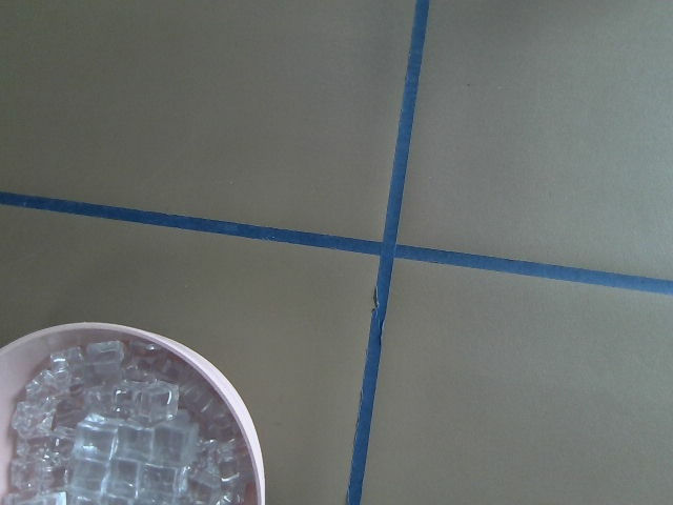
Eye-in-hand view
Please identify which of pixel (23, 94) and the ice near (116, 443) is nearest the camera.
The ice near (116, 443).
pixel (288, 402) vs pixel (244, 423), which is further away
Pixel (288, 402).
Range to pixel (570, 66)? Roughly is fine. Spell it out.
Fourteen inches.
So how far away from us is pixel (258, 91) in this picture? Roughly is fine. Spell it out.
Fifteen inches.
